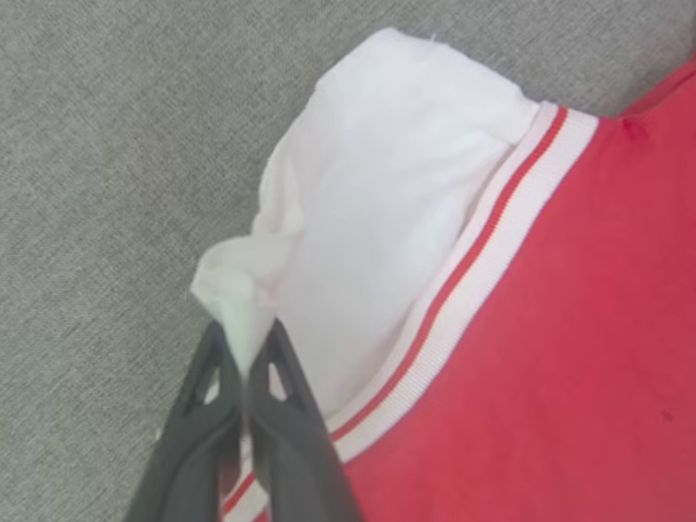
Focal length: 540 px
In this image, the depth of the spot at 247,165 is roughly 17.6cm.
The spot at 280,82 sits 18.0cm from the camera.
The distance separating the spot at 441,48 and the spot at 108,57 is roughly 10.9cm.
